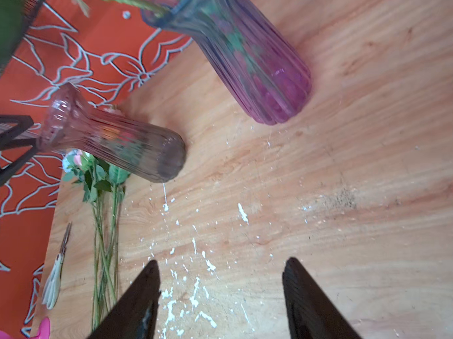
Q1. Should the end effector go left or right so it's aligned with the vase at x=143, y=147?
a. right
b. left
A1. b.

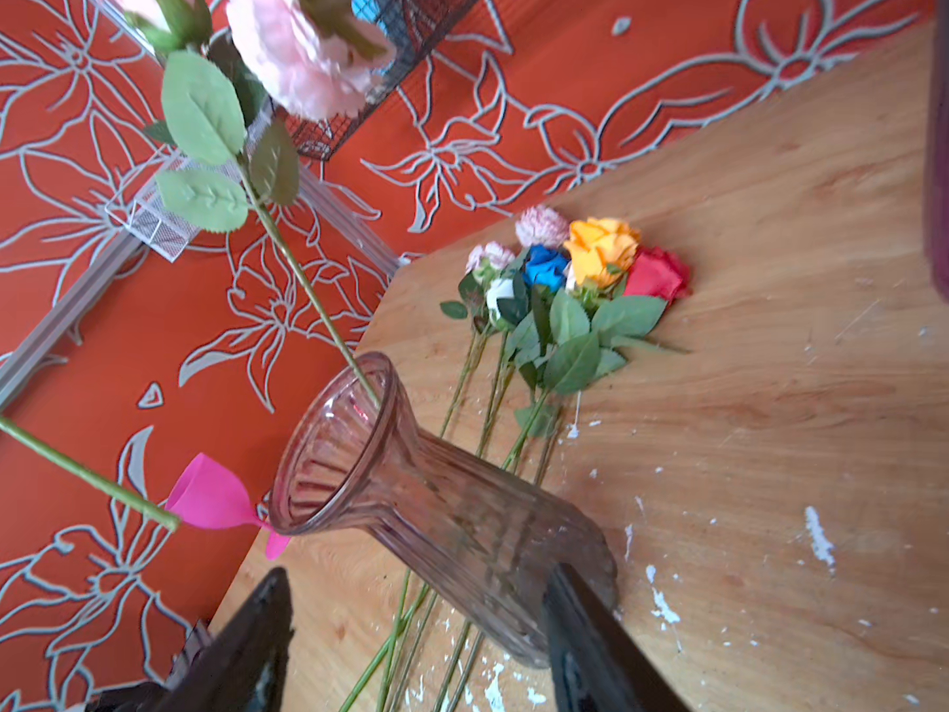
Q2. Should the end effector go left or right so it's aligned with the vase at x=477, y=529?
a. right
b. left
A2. a.

